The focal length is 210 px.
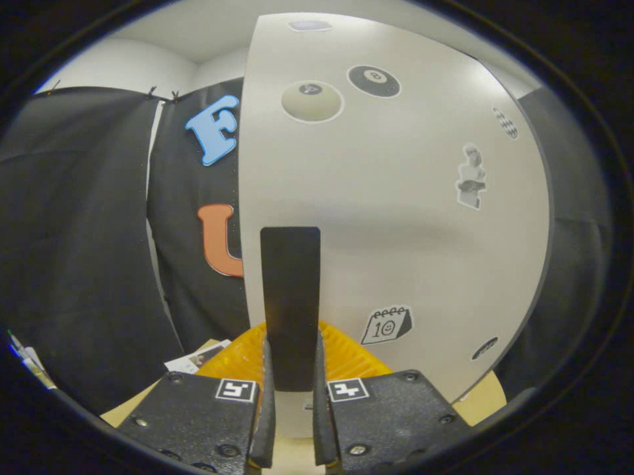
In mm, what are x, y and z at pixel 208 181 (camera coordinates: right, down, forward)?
(-411, -254, 714)

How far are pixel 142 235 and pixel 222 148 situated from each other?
529 mm

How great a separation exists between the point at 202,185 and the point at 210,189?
0.142ft

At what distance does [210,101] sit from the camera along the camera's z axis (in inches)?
27.84

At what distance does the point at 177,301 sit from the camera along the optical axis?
2.453ft

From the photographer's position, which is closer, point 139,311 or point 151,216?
point 139,311

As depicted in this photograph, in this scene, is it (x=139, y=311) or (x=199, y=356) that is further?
(x=139, y=311)

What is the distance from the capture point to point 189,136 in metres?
0.713

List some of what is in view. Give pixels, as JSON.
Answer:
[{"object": "white sticker-dotted shoe cabinet door", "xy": [389, 218]}, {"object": "flat black upright handle", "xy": [290, 304]}]

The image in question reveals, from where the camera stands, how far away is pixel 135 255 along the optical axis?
61.6 cm

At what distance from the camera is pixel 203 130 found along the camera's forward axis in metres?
0.712

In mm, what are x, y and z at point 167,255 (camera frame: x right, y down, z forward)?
(-620, 87, 727)

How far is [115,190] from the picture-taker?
52.7 cm

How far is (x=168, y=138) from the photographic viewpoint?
2.332ft

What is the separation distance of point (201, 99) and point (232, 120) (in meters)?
0.304

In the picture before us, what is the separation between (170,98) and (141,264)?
105.3 cm

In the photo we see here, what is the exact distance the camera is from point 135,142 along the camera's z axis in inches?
22.75
